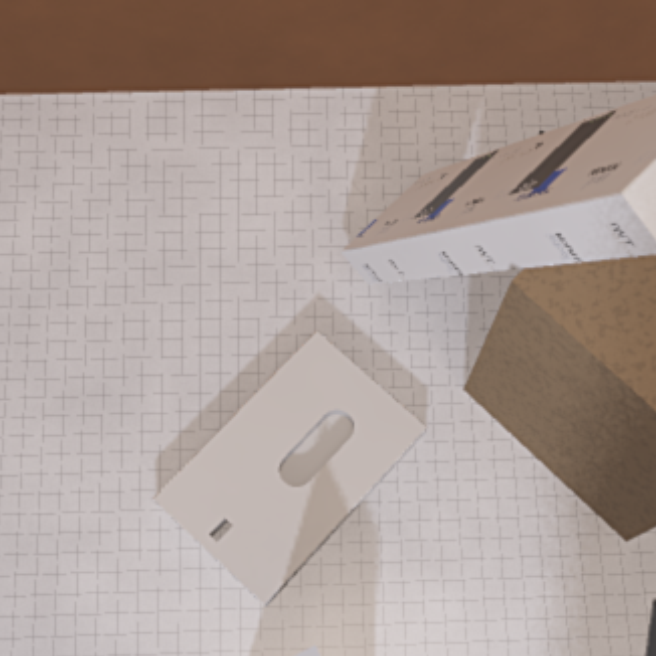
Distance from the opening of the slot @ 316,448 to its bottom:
0.009 meters
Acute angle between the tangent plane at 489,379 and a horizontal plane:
90°
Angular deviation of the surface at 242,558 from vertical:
90°
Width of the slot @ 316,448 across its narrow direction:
0.015 meters
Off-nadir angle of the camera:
18°
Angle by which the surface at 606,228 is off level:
90°
